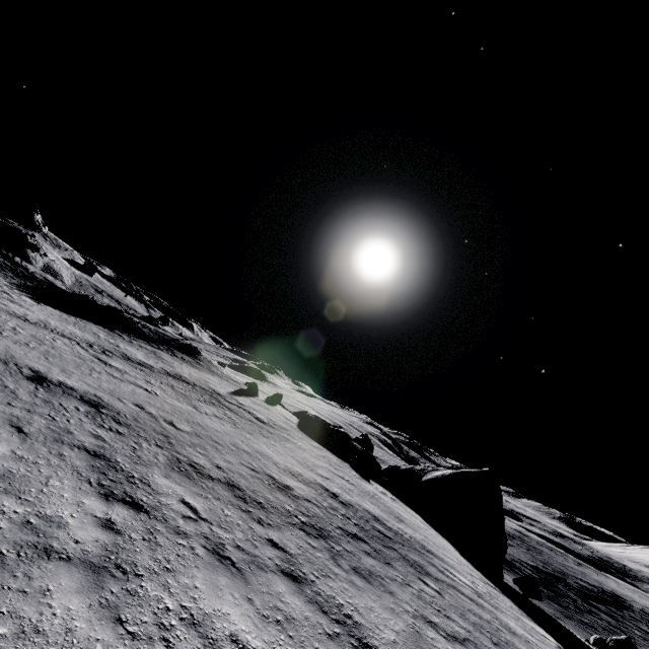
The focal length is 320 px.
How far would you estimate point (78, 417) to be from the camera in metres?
10.0

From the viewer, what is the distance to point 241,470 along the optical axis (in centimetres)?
1268

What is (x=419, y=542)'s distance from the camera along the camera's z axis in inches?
627

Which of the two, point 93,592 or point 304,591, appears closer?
point 93,592

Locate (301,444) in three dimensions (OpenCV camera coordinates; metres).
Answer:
(-1.66, 8.74, 23.61)

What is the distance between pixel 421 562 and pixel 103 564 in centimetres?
1182

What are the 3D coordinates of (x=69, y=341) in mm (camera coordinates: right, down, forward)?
(-15645, 1026, 19906)

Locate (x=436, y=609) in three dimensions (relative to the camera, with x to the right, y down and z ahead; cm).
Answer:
(322, 821, 933)

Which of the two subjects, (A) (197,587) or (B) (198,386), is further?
(B) (198,386)

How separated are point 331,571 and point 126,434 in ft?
24.7

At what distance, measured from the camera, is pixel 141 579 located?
17.2 feet

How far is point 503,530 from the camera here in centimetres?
2550

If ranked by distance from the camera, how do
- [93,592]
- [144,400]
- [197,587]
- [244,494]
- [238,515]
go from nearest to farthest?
[93,592] → [197,587] → [238,515] → [244,494] → [144,400]

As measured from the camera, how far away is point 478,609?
35.8ft

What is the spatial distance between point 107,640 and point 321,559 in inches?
236

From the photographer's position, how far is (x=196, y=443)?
516 inches

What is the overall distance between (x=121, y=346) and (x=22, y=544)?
1024 inches

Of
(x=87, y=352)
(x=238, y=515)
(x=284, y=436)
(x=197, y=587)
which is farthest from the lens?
(x=284, y=436)

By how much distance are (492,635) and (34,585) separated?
1173 cm

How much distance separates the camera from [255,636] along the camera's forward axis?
208 inches

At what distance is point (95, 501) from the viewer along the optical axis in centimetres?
657

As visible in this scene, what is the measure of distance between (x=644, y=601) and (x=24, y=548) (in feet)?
284

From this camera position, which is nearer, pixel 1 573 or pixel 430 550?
pixel 1 573
